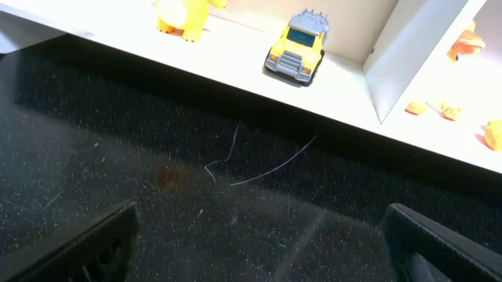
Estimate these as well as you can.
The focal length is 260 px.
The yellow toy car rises 65 millimeters from the shelf.
